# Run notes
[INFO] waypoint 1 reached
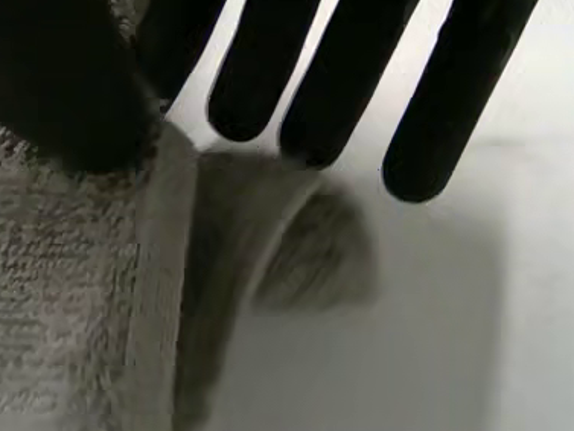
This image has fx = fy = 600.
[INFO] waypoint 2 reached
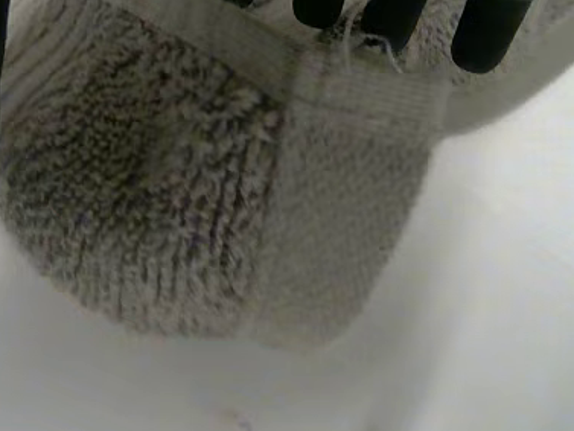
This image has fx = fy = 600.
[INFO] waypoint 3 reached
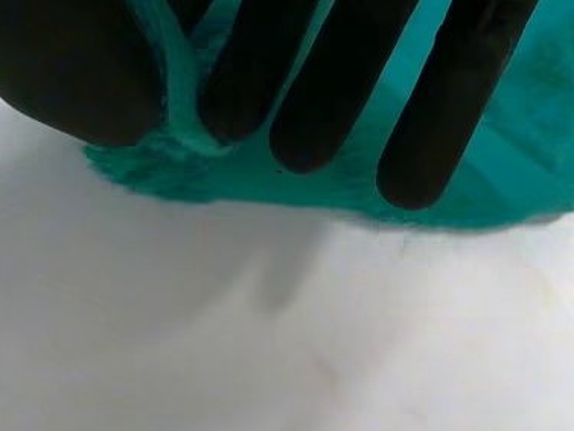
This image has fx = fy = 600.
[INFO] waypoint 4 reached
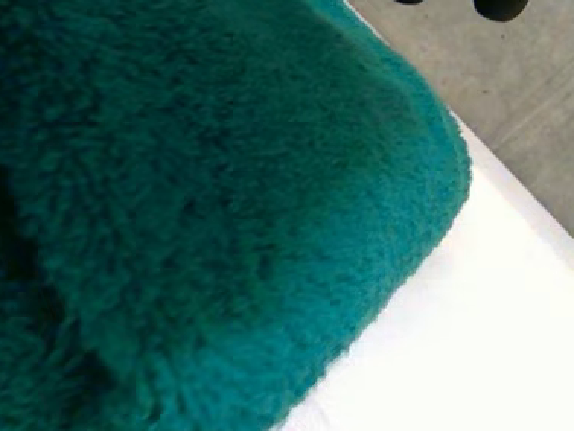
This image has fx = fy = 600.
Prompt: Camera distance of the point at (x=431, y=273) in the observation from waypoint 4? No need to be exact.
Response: Around 0.25 meters.

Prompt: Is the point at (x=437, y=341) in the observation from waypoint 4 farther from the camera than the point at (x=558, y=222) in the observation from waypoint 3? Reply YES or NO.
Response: NO.

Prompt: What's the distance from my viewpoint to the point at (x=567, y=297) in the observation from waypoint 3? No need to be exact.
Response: Around 0.25 meters.

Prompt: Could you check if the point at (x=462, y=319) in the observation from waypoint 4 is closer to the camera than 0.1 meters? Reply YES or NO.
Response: NO.

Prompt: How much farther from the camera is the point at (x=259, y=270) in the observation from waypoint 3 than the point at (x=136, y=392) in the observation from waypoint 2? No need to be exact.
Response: 0.04 meters.

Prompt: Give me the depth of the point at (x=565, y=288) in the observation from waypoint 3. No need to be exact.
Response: Around 0.25 meters.

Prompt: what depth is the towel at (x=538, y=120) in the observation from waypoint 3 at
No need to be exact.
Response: Around 0.27 meters.

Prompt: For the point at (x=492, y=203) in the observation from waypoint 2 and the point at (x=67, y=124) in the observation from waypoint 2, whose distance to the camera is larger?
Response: The point at (x=492, y=203) in the observation from waypoint 2.

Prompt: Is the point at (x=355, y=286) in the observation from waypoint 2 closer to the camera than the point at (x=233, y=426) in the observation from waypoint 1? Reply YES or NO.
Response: NO.

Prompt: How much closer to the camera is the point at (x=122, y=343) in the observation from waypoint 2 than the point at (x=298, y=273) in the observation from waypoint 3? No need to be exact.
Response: 0.05 meters.

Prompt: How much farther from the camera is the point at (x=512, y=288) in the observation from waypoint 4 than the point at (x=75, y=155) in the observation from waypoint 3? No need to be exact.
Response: 0.15 meters.

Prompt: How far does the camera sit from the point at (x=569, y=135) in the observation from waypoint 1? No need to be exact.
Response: Around 0.22 meters.

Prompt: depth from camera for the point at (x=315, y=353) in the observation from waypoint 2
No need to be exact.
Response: Around 0.16 meters.

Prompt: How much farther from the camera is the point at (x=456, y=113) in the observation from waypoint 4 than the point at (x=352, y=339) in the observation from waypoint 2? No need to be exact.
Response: 0.50 meters.

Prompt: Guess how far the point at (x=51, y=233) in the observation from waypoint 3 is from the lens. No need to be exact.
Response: Around 0.16 meters.

